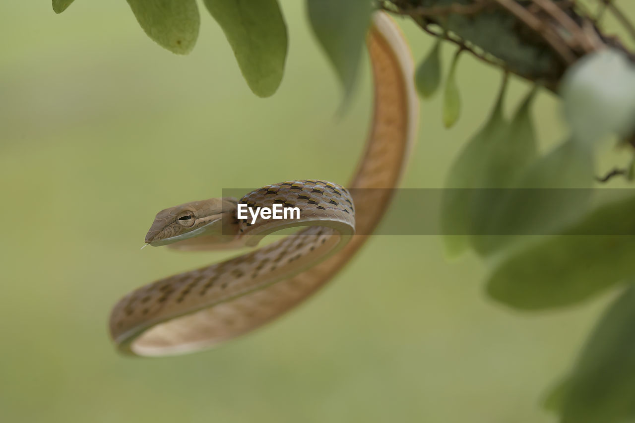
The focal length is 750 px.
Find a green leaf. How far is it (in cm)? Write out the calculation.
Pixel: (469, 180)
Opposite edges: (446, 251), (505, 79)
Apparent span = √((505 − 446)² + (251 − 79)²) = 182 px
Physical span ≈ 6.0 cm
Distance from the camera = focal length × physical span / apparent span = 750 × 6.0 / 182 = 24.7 cm
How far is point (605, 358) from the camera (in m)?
0.215
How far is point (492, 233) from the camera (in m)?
0.233
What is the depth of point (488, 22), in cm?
21.4
